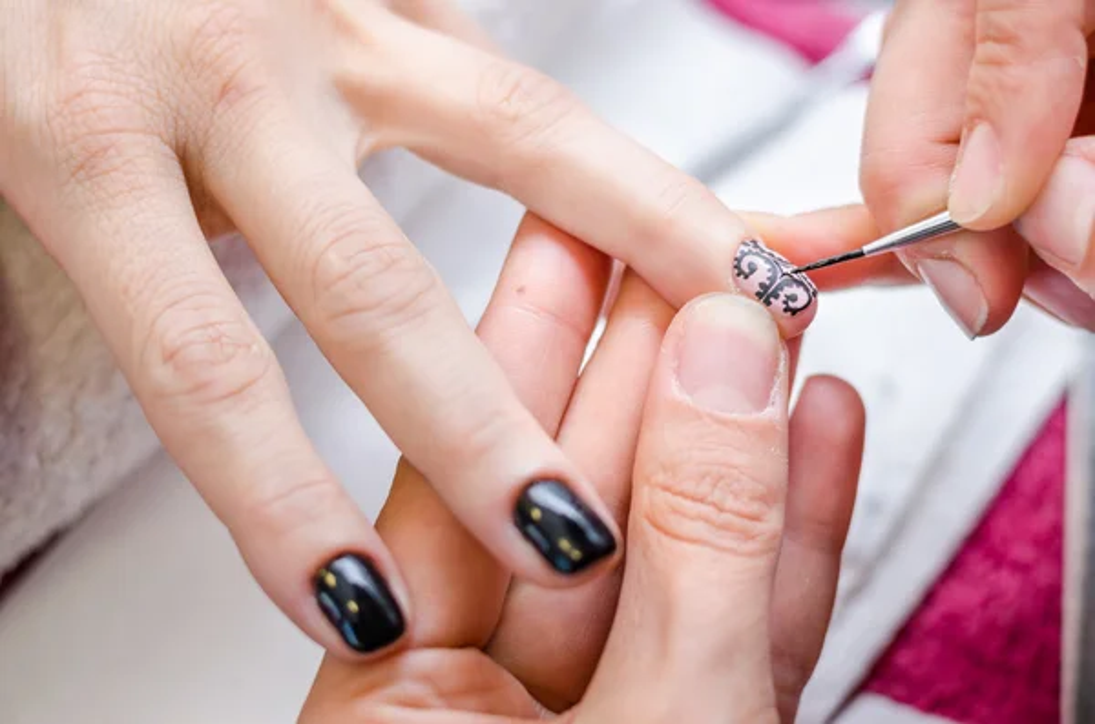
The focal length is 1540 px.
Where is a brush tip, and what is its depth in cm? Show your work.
Position in the image: (829, 261)
Edges: (791, 272), (862, 252)
Apparent size = √((862 − 791)² + (272 − 252)²) = 74 px
True size ≈ 1.0 cm
Depth = focal length × true size ÷ apparent size = 1540 × 1.0 ÷ 74 = 20.8 cm
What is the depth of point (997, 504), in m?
0.248
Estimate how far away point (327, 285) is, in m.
0.192
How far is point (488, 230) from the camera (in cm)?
26.8
